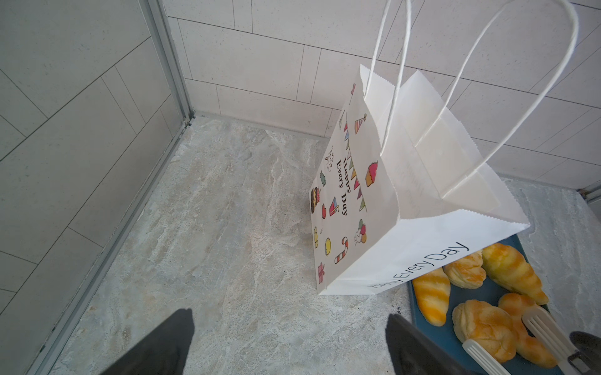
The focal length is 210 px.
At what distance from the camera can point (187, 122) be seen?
0.596 m

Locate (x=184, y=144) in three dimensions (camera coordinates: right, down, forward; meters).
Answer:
(-0.265, -0.124, 0.524)

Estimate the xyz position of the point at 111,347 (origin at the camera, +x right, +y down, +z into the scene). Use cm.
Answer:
(-26.5, 20.6, 31.1)

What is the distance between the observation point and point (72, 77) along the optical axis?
0.316 meters

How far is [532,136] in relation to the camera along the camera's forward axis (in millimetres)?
528

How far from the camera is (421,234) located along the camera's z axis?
177 mm

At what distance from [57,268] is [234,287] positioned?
0.270m

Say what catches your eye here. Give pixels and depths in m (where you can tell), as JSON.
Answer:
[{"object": "round bun", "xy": [484, 327], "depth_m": 0.355}, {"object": "white paper bag", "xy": [406, 194]}]

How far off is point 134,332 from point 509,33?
2.615ft

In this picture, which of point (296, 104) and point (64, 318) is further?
point (296, 104)

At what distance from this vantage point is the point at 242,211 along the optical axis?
0.448 metres

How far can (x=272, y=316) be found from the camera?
1.162ft

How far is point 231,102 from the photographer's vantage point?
586 millimetres

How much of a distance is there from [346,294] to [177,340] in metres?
0.352

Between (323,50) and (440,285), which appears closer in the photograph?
(440,285)

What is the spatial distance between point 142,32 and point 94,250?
0.408 m

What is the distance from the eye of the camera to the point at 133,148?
45.6cm

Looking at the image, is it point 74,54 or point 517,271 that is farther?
point 517,271
